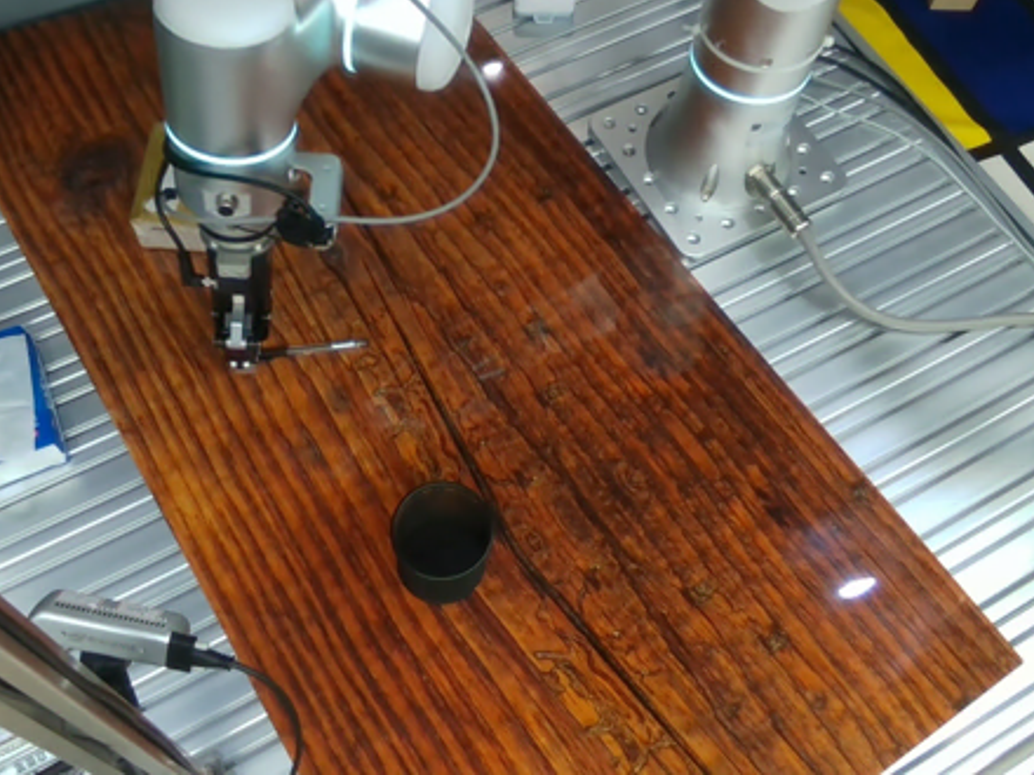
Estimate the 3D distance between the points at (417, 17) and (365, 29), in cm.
4.2
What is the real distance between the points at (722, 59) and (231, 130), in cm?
50.7
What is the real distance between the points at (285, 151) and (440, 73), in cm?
13.6
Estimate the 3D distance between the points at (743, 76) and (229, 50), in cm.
53.6
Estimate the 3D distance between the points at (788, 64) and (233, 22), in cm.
55.9
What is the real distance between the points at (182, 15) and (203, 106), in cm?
7.5
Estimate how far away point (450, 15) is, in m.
0.82
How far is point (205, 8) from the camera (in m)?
0.71
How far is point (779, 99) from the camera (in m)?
1.08
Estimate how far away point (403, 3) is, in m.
0.82
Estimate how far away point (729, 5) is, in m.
1.00
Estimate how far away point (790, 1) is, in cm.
96.2
